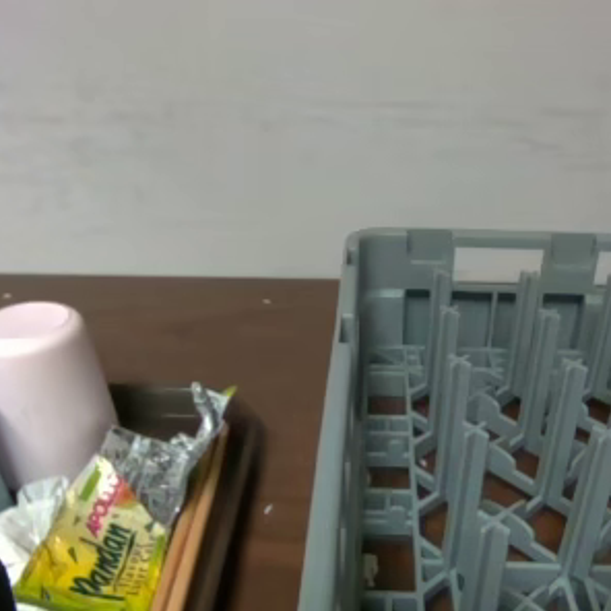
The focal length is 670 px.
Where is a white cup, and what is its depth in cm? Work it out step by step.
Location: (40, 382)
Opposite edges: (12, 305), (64, 475)
Apparent size = √((64 - 12)² + (475 - 305)²) = 178 px
True size ≈ 9.5 cm
Depth = focal length · true size / apparent size = 670 · 9.5 / 178 = 35.8 cm
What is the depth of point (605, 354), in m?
0.43
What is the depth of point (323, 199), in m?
0.58
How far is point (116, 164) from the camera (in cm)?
56.7
